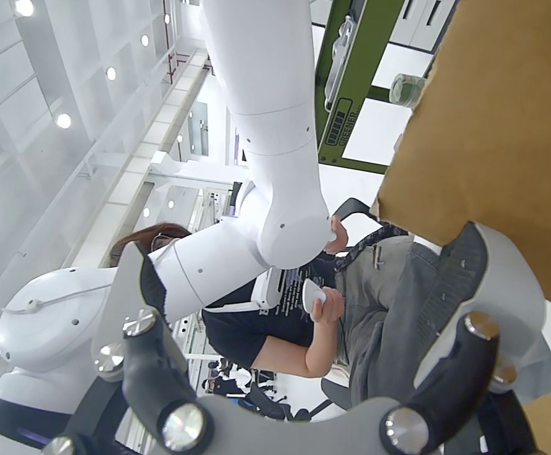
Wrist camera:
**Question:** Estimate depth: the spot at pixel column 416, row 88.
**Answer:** 27 inches.

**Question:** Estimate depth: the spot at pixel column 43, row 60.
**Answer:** 162 inches.

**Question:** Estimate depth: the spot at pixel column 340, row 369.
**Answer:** 32 inches.

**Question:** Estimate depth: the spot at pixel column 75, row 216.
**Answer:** 188 inches.

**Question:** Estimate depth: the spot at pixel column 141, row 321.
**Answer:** 3 inches.

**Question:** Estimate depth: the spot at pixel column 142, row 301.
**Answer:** 4 inches.

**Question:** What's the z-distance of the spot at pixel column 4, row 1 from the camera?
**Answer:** 137 inches.

